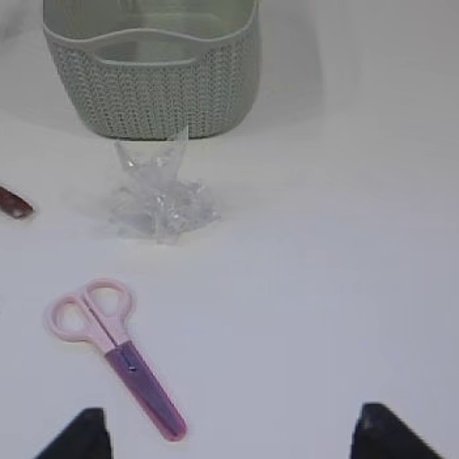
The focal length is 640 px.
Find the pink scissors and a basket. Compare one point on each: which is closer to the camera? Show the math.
Pink scissors: pixel (117, 352), depth ≈ 38.5 cm
Basket: pixel (152, 60), depth ≈ 43.7 cm
Depths: 38.5 < 43.7
Closer: pink scissors
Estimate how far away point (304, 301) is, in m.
0.41
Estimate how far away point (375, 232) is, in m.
0.45
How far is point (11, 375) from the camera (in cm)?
38.1
